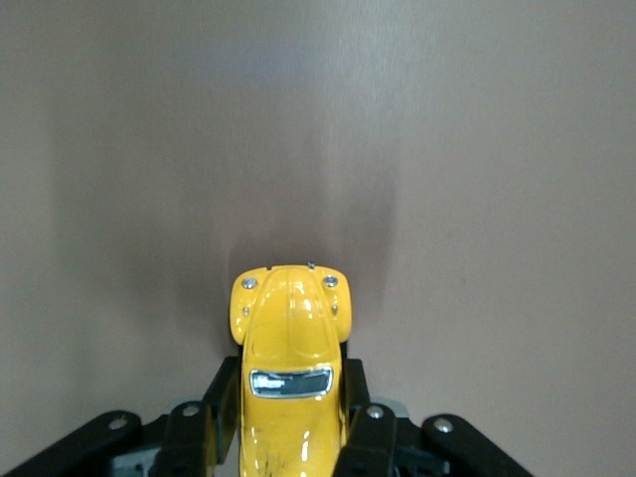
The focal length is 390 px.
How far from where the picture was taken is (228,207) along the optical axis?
15.9 centimetres

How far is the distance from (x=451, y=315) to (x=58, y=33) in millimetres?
197

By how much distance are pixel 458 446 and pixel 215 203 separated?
0.395 ft

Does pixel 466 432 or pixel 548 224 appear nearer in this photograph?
pixel 466 432

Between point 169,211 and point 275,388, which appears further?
point 169,211

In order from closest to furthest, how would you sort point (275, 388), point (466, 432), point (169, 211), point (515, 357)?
point (466, 432), point (275, 388), point (169, 211), point (515, 357)

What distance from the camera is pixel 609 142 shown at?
16.9cm

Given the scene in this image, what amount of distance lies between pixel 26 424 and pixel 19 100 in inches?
5.27

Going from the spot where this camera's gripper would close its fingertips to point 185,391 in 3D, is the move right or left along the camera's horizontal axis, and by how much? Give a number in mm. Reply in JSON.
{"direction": "left", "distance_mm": 48}

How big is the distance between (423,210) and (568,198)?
0.067m

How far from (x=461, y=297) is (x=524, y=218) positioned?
0.147 feet

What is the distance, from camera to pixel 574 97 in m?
0.165

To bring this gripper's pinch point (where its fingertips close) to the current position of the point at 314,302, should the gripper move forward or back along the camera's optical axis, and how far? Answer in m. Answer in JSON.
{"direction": "back", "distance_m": 0.022}

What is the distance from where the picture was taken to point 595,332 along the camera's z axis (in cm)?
17.9

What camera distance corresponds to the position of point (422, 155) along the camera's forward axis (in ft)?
0.534

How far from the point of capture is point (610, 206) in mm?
172

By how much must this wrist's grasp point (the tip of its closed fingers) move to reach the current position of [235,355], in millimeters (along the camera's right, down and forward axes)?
(-26, -10, 2)

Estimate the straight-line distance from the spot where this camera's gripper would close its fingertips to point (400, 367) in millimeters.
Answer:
48

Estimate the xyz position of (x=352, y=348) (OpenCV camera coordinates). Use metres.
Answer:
(0.014, 0.048, 0.170)

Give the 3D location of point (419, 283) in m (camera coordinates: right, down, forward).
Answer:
(0.044, 0.019, 0.169)

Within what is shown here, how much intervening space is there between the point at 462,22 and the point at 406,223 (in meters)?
0.086

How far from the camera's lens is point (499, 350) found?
0.176 metres

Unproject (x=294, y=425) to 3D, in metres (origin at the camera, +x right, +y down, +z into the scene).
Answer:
(-0.009, 0.066, 0.136)

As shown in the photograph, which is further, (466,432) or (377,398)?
(377,398)

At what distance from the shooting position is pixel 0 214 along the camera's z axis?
0.499ft

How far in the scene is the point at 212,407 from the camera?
0.398 ft

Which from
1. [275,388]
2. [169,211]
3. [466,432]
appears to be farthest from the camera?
[169,211]
